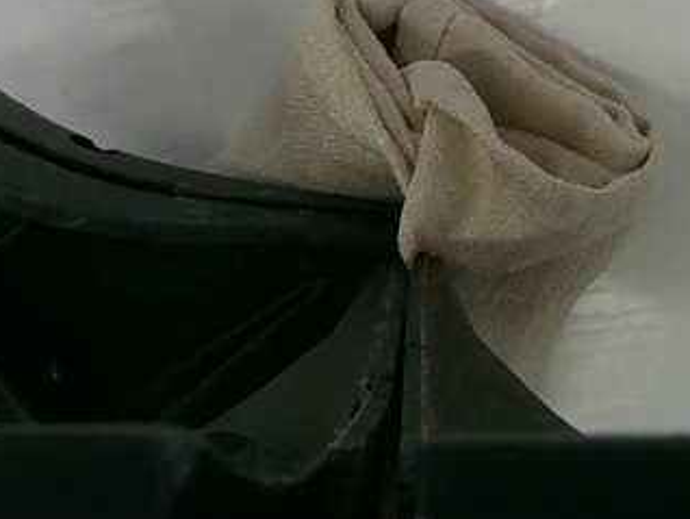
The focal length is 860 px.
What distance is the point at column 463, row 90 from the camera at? 15.2 cm or so.
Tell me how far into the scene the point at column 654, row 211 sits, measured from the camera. Depth: 16.7 cm.
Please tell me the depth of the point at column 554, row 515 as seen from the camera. Maybe 3.2 cm.
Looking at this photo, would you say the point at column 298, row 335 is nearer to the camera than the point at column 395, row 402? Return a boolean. false
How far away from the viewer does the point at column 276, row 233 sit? Looks like 14.3 cm.
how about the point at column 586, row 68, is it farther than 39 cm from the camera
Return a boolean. false
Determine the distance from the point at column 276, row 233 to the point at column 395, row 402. Estimated: 5.9 cm.
